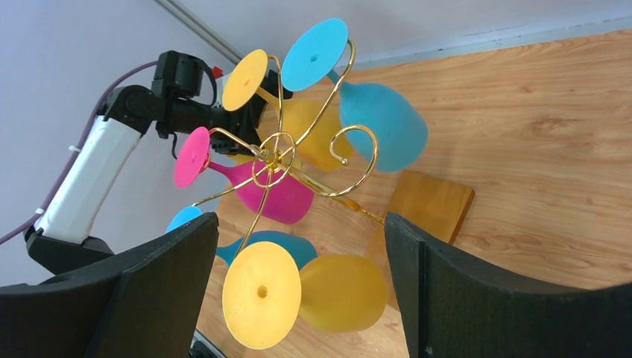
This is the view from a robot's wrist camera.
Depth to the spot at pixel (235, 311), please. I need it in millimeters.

241 mm

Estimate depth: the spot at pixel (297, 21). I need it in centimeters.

72.6 cm

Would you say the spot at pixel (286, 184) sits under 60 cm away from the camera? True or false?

true

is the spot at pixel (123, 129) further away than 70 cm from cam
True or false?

false

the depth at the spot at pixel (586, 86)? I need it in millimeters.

448 mm

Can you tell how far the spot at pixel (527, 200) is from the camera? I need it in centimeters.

43.9 cm

